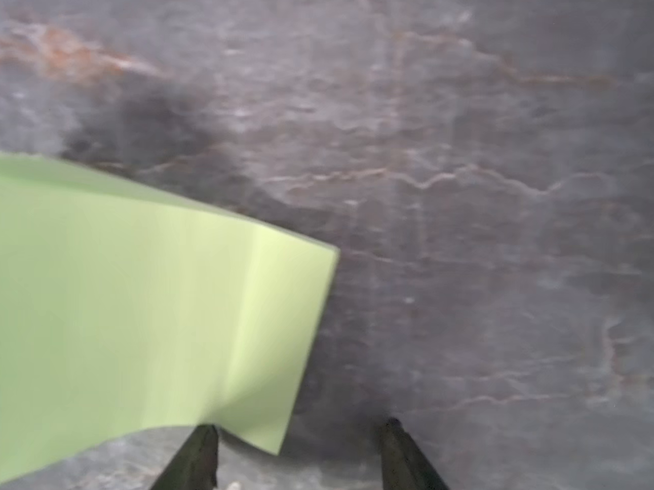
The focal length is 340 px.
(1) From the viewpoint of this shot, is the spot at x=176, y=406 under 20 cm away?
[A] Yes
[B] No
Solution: [A]
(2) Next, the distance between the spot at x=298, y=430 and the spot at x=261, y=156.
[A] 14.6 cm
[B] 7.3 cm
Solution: [B]
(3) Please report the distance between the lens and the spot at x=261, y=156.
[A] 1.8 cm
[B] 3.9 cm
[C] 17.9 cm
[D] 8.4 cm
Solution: [D]
